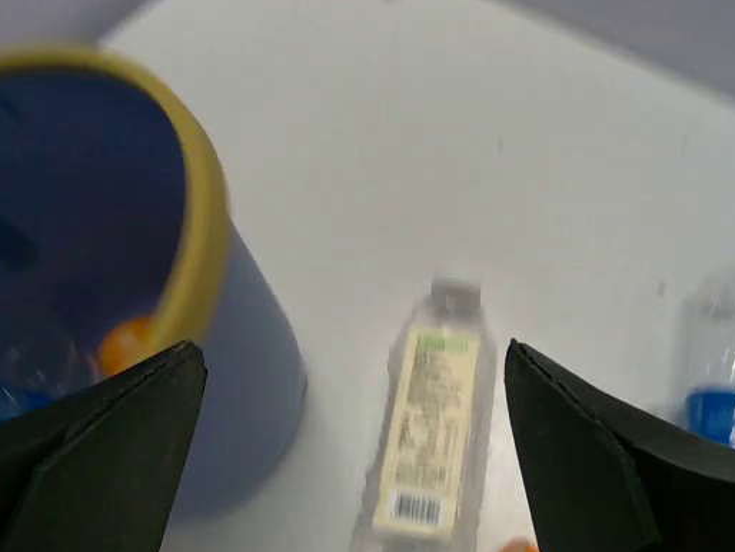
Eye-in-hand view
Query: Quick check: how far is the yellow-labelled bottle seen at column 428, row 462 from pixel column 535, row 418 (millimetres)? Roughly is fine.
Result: 271
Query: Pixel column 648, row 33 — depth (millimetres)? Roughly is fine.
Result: 541
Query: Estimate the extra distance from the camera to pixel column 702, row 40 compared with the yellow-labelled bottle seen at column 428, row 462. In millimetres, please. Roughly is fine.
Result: 135
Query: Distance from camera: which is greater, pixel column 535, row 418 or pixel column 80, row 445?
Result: pixel column 535, row 418
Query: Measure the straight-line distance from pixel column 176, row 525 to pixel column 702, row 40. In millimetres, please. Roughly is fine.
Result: 629
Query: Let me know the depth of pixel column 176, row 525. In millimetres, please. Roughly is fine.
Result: 454
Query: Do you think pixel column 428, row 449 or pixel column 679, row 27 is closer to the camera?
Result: pixel column 428, row 449
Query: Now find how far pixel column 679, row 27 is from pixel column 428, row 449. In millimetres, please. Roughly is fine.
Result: 449
